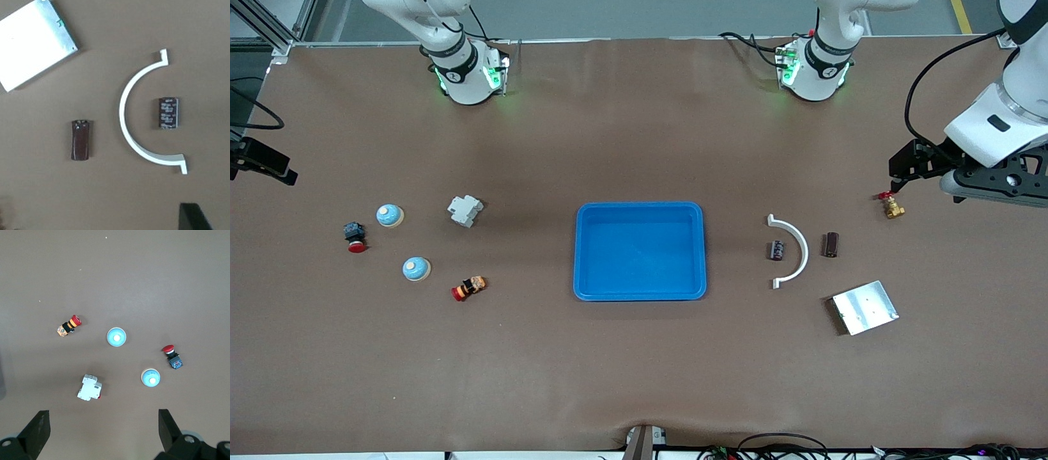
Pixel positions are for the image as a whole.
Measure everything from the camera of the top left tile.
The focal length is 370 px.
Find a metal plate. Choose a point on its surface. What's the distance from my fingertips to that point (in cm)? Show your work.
Where the fingertips would meet: at (70, 223), depth ~ 16.4 cm
Metal plate: at (26, 42), depth ~ 56.5 cm
Forward = object depth - fingertip depth = 56.5 - 16.4 = 40.1 cm
Right of the fingertips ~ -9.3 cm
Down from the fingertips ~ -12.6 cm
Straight-line distance = sqrt(forward**2 + right**2 + down**2) = sqrt(40.1**2 + (-9.3)**2 + (-12.6)**2) = 43.0 cm
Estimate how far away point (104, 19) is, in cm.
59.4
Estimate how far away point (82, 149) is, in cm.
58.5
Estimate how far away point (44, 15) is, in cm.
56.0
